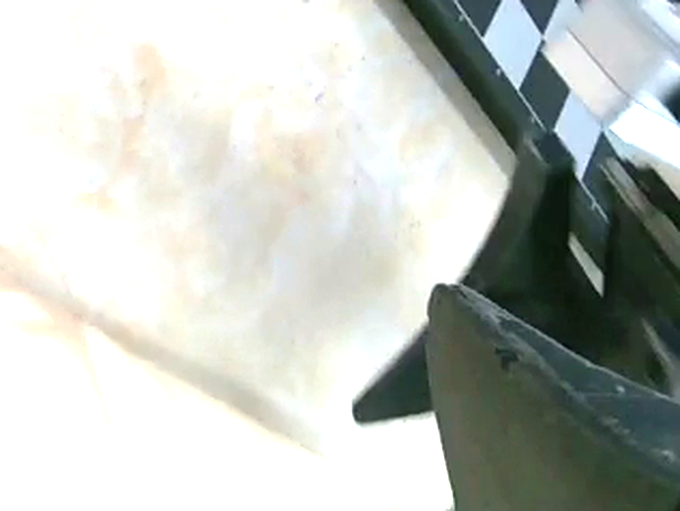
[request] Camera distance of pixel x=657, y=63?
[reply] Approximately 225 mm
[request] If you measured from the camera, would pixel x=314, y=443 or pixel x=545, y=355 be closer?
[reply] Pixel x=545, y=355
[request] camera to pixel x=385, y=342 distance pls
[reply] Approximately 428 mm
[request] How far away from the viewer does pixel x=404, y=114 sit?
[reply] Approximately 434 mm
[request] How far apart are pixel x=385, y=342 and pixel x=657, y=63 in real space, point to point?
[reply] Approximately 226 mm
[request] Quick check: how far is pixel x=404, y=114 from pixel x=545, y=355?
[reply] Approximately 325 mm
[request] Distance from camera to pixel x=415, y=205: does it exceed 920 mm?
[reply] Nope
